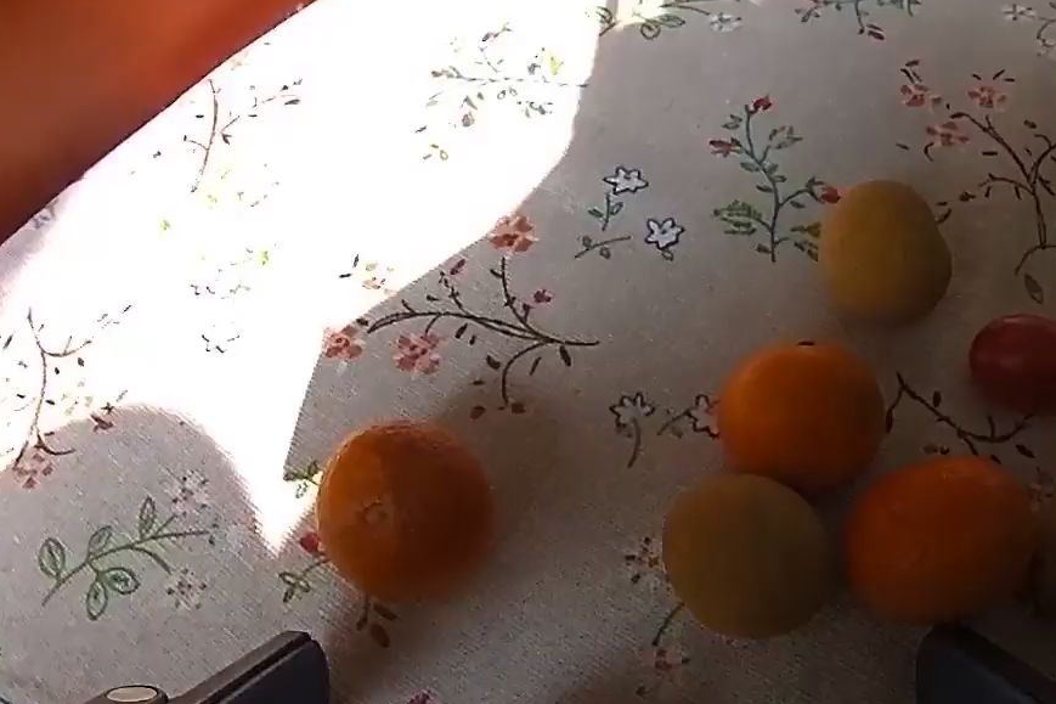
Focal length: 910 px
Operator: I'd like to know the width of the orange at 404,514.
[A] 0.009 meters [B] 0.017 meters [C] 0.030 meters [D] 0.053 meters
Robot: [C] 0.030 meters
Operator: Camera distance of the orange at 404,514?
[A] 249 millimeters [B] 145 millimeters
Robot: [B] 145 millimeters
